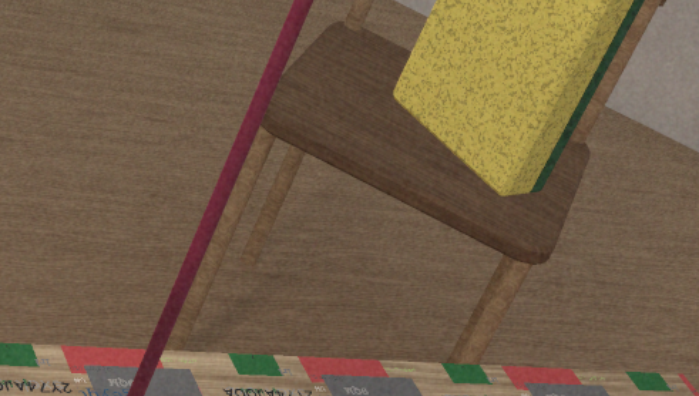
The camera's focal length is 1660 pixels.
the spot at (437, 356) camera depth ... 2.75 m.
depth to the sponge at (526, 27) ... 0.64 m.
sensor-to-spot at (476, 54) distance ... 0.66 m.
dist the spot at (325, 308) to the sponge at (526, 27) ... 2.12 m.
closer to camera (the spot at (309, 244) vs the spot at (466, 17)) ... The spot at (466, 17).
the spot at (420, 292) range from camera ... 2.90 m.
